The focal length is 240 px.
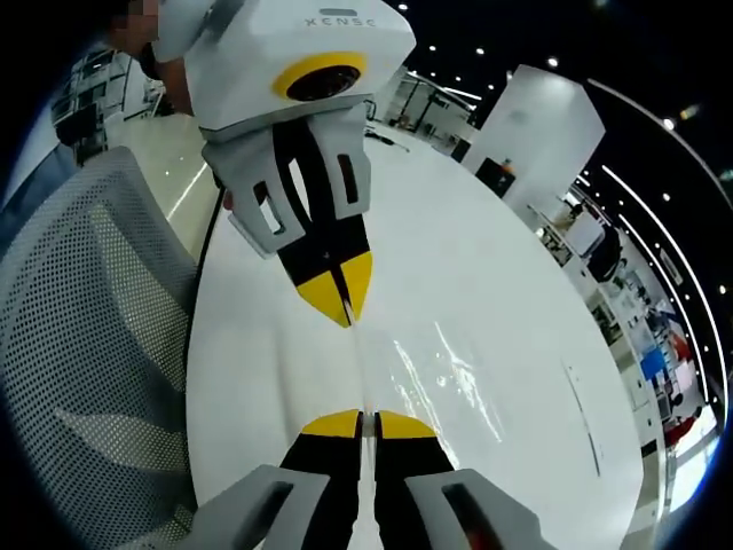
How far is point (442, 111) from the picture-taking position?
4201 millimetres

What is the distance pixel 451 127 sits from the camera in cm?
434.5

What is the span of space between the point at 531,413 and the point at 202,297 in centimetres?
43.2

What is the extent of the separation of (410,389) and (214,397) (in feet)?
0.58

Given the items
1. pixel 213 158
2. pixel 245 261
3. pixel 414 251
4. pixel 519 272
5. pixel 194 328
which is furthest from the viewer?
pixel 519 272

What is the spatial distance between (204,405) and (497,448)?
0.29m

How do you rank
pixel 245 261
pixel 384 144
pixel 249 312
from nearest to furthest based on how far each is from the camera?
pixel 249 312
pixel 245 261
pixel 384 144

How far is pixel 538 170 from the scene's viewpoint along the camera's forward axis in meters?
1.79

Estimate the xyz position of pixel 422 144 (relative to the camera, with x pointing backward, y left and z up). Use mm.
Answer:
(-1281, -334, 894)

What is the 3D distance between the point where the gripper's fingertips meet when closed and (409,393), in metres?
0.10

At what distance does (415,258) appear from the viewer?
14.64 inches

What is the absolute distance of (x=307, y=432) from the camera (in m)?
0.08

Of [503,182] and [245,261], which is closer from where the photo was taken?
[245,261]

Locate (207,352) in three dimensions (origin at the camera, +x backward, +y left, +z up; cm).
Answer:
(-16.7, 13.6, -5.4)

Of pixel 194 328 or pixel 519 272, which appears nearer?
pixel 194 328

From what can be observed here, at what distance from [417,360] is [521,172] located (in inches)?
101.03

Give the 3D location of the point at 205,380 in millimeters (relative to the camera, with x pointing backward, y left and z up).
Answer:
(-151, 131, -74)

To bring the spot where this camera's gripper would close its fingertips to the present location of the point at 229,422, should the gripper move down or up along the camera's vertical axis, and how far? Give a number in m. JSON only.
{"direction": "down", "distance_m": 0.046}

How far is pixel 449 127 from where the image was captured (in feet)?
14.33

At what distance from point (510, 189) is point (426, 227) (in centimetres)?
225.6

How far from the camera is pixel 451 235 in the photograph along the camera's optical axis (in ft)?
1.60

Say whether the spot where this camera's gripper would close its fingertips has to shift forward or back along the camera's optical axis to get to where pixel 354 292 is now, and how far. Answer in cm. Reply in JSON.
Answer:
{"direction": "forward", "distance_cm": 3.4}

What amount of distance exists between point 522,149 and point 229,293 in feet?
9.15

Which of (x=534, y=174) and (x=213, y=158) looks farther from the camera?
(x=534, y=174)

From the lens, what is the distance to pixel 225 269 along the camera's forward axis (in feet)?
0.74

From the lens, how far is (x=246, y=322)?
0.660ft

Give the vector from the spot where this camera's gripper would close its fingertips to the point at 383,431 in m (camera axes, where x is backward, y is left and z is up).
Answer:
(0.039, 0.005, -0.004)
